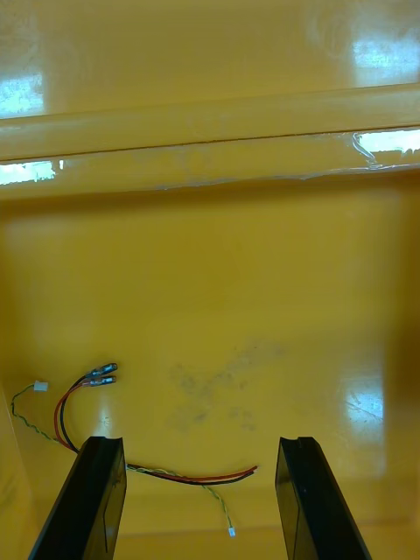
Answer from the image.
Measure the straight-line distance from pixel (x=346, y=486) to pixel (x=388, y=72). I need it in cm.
28.1 cm
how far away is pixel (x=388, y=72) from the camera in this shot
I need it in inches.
7.3 in
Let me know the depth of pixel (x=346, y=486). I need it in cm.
26.1 cm
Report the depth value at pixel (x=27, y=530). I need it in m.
0.259 m
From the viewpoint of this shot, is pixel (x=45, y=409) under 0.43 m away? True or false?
true
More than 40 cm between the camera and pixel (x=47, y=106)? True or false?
false
